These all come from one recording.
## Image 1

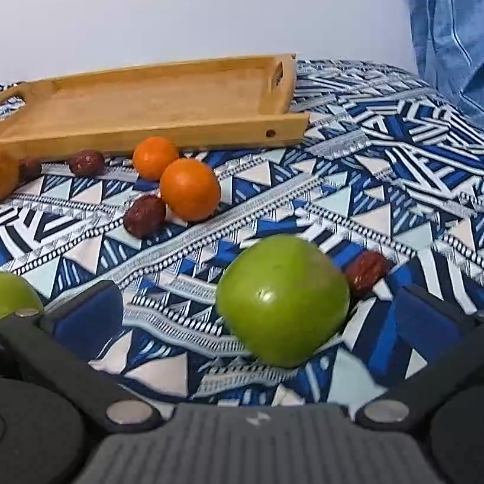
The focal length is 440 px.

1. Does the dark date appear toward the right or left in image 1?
right
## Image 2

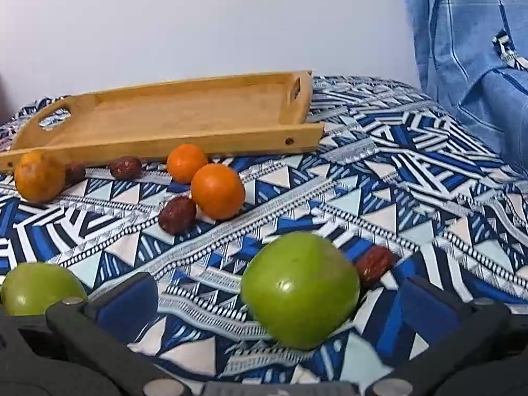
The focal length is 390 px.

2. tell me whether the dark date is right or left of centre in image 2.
right
